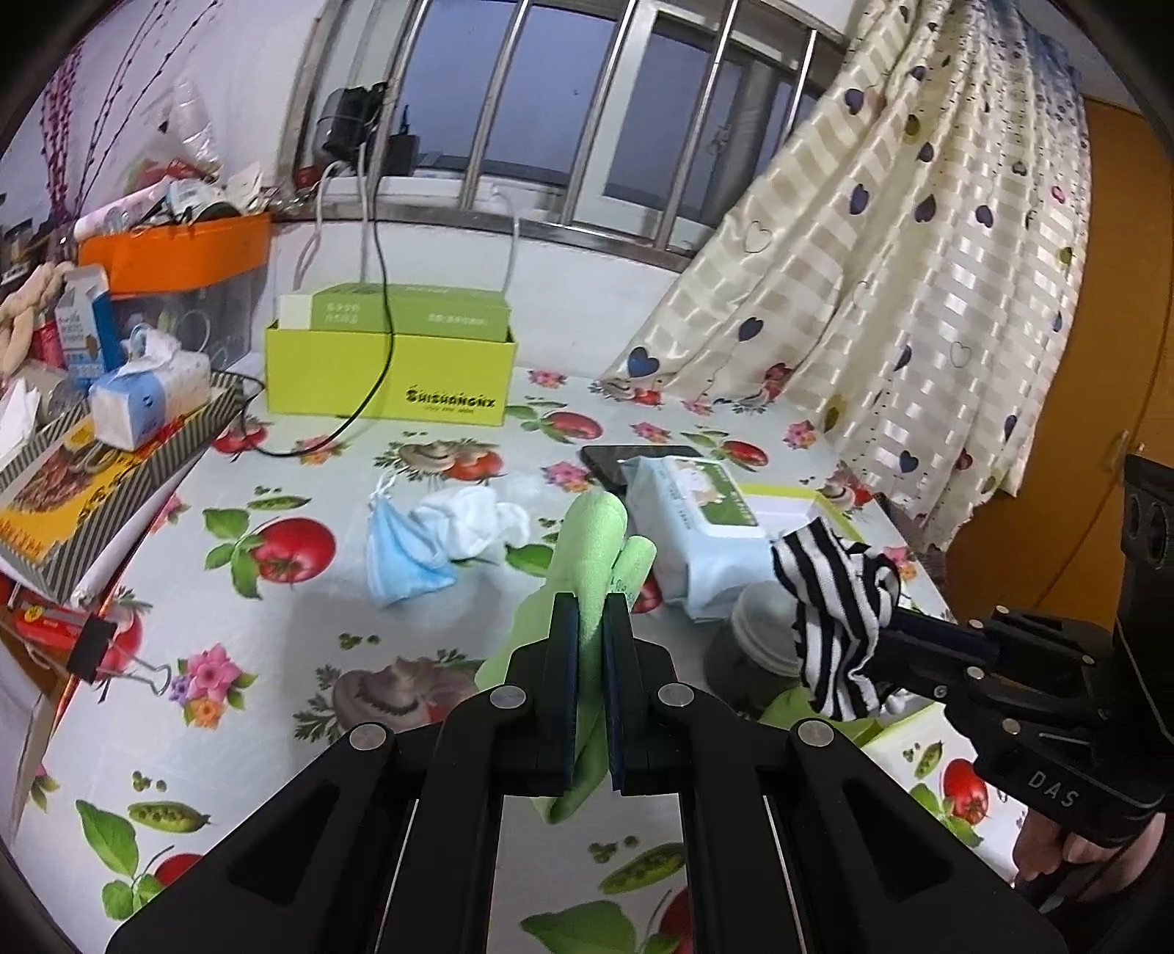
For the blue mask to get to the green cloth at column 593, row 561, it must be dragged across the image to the right.
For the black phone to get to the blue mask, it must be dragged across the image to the left.
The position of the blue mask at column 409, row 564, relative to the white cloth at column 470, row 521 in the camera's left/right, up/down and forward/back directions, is 0.037 m to the left, 0.027 m down and 0.015 m back.
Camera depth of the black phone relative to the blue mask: farther.
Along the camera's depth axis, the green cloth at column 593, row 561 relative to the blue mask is closer.
